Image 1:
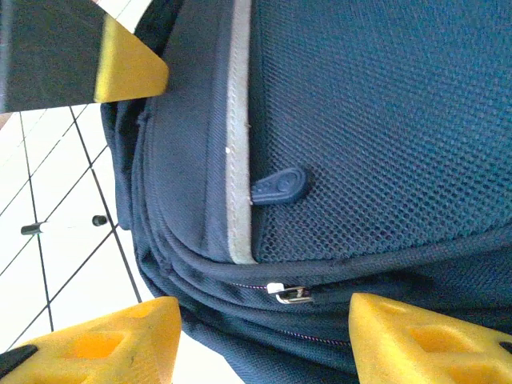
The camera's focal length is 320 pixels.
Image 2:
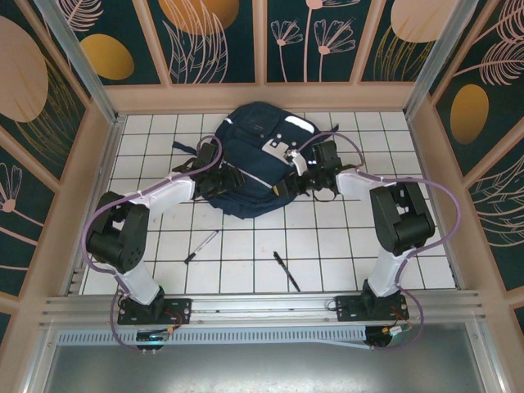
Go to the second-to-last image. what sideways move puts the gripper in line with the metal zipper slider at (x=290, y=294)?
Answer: Right by 1.1 cm
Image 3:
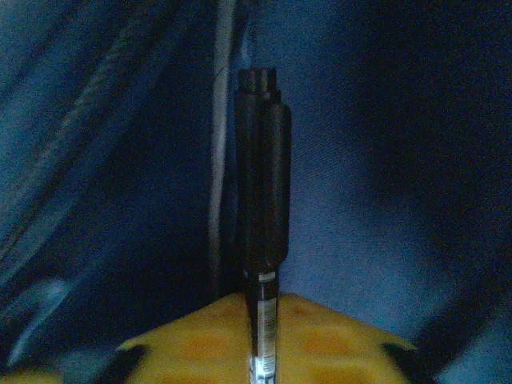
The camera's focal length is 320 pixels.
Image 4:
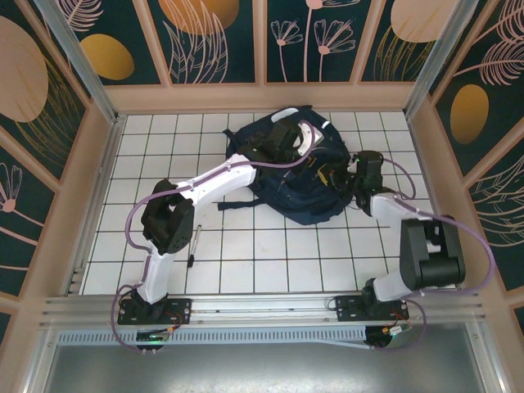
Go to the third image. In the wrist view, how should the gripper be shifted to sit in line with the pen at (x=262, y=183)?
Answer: Left by 0.0 cm, up by 4.1 cm
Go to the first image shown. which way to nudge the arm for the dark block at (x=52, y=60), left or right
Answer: Left
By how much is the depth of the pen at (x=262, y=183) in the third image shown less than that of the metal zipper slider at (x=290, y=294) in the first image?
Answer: 4.2 cm
